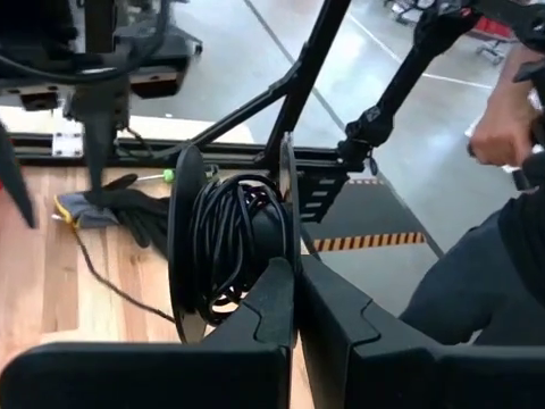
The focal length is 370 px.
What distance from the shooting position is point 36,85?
0.663 ft

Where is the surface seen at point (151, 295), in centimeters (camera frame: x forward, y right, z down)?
(54.3, -18.2, 13.7)

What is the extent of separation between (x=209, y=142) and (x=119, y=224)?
270mm

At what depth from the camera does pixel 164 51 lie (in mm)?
216

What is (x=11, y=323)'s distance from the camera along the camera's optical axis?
1.491 ft

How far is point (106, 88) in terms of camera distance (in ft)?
0.675

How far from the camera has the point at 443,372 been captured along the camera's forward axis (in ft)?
0.117

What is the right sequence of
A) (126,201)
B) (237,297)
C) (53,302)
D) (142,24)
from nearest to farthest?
(237,297) < (142,24) < (53,302) < (126,201)

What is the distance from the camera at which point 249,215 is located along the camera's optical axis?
0.115 meters

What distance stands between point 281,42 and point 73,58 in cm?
372.7

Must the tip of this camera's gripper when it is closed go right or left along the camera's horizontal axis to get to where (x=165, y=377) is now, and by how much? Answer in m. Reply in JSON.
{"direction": "left", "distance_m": 0.017}

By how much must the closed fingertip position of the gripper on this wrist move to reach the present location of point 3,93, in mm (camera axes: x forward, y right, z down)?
(87, -155, -81)

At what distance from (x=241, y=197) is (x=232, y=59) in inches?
127.36

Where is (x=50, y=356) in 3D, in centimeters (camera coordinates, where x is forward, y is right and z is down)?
(3.5, -2.2, 1.5)

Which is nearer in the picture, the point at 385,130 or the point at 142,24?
the point at 142,24

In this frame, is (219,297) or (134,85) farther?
(134,85)

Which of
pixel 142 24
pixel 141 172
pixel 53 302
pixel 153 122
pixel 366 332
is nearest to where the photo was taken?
pixel 366 332

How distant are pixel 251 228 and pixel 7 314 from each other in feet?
1.647

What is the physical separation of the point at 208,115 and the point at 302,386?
6.992 ft

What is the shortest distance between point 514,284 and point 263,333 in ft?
2.367

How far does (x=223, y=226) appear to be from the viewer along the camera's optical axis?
113 millimetres

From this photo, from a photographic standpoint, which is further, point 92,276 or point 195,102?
point 195,102

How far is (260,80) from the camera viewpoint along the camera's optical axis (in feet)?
9.860

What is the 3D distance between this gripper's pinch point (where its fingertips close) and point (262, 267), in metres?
0.010

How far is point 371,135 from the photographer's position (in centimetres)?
90.2

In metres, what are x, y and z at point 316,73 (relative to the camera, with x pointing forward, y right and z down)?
(0.725, 0.085, -0.257)

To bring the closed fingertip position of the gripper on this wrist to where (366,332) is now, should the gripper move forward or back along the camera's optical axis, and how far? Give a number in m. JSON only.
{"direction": "back", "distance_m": 0.048}
